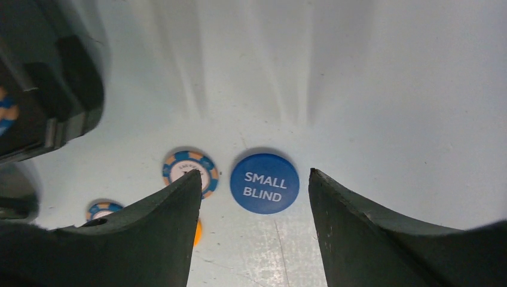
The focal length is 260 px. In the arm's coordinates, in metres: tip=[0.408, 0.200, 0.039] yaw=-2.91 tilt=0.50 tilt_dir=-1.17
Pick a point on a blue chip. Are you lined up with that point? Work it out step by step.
Blue chip: pixel (265, 179)
Going straight down, the gripper lands at: (258, 156)
Gap right in the image ≈ 0.005 m
Gap up in the image ≈ -0.018 m
Image right, in the arm's axes = (cos(yaw), sin(yaw)) = (cos(-2.91), sin(-2.91)) = (-0.973, -0.230)
Image up, in the arm's axes = (-sin(yaw), cos(yaw)) = (0.230, -0.973)
Move = gap right · image right + gap up · image up = 0.005 · (-0.973, -0.230) + (-0.018) · (0.230, -0.973) = (-0.009, 0.016) m
Goal = tip + move = (0.408, 0.200) + (-0.009, 0.016) = (0.399, 0.216) m
Length of the move = √((-0.009)² + 0.016²) = 0.018 m
Lined up (within 0.02 m)? 0.018 < 0.02, so yes
